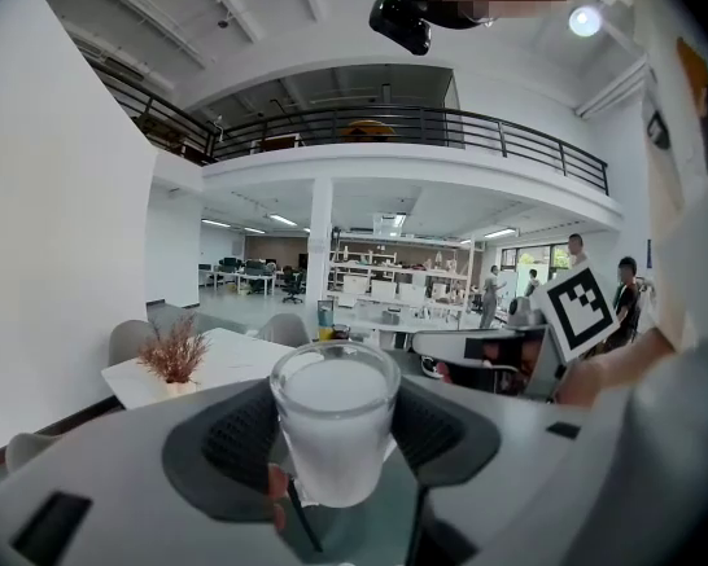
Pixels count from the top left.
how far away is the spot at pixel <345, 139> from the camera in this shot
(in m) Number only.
2.71
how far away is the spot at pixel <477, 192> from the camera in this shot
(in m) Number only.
2.51
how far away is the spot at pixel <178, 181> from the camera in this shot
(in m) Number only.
2.26
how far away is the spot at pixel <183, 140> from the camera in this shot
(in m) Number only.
2.35
